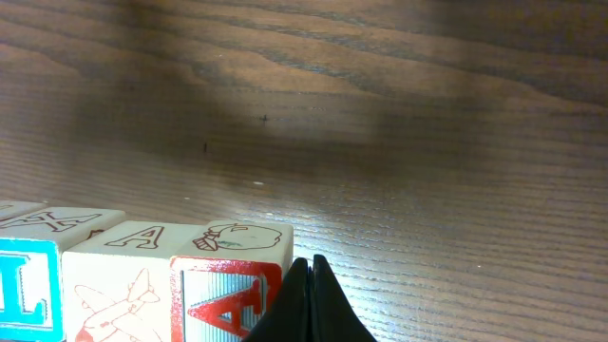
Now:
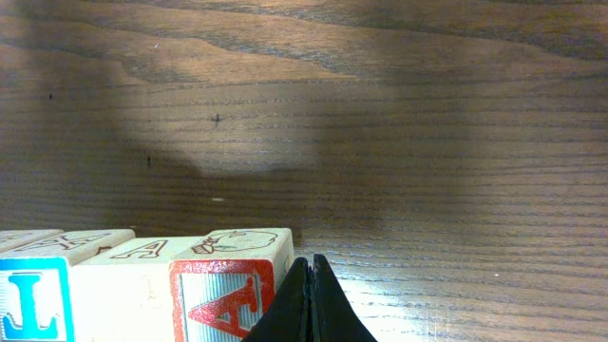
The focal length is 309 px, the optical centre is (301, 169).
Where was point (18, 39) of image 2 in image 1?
[111, 40]
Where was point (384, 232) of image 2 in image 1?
[390, 223]
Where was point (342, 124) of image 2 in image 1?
[365, 133]
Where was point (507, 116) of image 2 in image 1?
[500, 139]
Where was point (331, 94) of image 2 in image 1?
[358, 108]
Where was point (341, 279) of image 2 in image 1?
[352, 258]
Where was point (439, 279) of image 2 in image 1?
[431, 265]
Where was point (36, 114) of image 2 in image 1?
[118, 101]
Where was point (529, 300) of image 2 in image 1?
[504, 290]
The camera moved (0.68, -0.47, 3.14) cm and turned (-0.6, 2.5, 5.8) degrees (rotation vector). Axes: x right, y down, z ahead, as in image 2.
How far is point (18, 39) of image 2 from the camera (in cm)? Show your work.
Same point in image 1: (111, 40)
Lens distortion: small
With the camera's turn undone = (111, 40) rotated by (0.6, -2.5, -5.8) degrees = (78, 54)
Shift in x = 78 - 18 = 60 px
Pixels from centre = 78 - 301 = -223 px
Depth = (focal length · move right - pixels from centre · move ahead) / shift = (309 · 0.68 - (-223) · 3.14) / 60 = (210.12 - (-700.22)) / 60 = 910.34 / 60 = 15.2 cm
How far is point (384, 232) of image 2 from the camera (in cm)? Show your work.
Same point in image 1: (390, 223)
Lens distortion: small
With the camera's turn undone = (390, 223) rotated by (0.6, -2.5, -5.8) degrees = (380, 211)
Shift in y = 211 - 232 = -21 px
Pixels from centre = 211 - 169 = 42 px
Depth = (focal length · move down - pixels from centre · move ahead) / shift = (309 · (-0.47) - 42 · 3.14) / (-21) = (-145.23 - 131.88) / (-21) = -277.11 / (-21) = 13.2 cm
